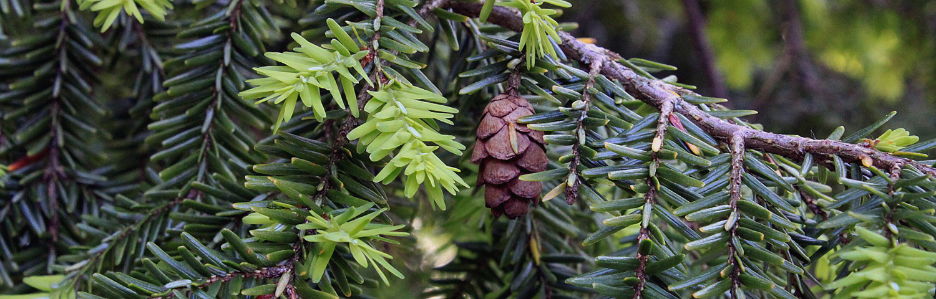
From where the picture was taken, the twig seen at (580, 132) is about 0.124 meters away.
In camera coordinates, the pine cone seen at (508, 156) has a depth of 0.121 meters.
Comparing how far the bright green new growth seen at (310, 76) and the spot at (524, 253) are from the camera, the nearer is the bright green new growth seen at (310, 76).
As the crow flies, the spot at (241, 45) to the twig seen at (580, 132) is 0.087 meters.
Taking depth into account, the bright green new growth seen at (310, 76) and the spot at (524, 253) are 0.087 meters apart.
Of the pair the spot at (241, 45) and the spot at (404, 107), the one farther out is the spot at (241, 45).
